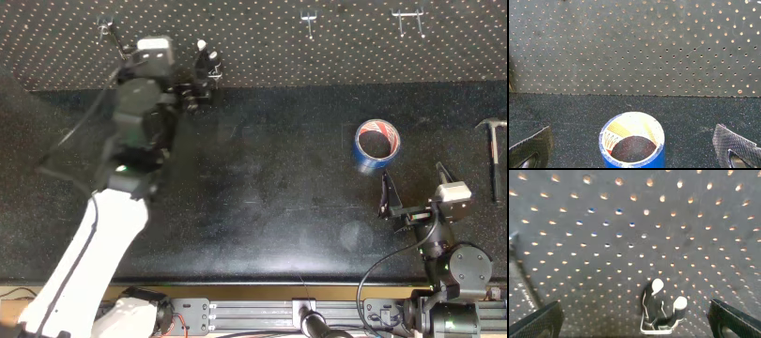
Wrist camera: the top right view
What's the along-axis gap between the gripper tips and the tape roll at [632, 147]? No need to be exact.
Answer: 11 cm
